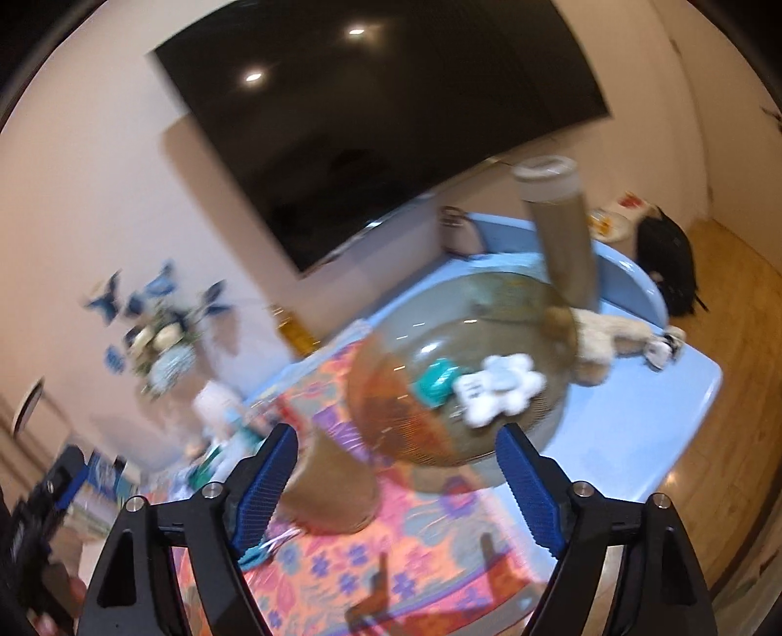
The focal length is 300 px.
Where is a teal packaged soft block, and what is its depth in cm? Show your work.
Location: (437, 383)
Endpoints: (421, 402), (452, 361)
Apparent size = √((452 - 421)² + (402 - 361)²) = 51 px
True size ≈ 6.4 cm
Distance = focal length · true size / apparent size = 300 · 6.4 / 51 = 37.6 cm
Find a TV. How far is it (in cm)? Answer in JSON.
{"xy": [372, 108], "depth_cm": 38.2}
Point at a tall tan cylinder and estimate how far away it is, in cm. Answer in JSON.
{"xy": [562, 235], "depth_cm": 26.7}
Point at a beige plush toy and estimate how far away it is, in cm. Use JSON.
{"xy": [601, 338], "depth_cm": 26.1}
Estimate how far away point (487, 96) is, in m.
0.418
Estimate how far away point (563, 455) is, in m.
0.247
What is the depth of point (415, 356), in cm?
43.1
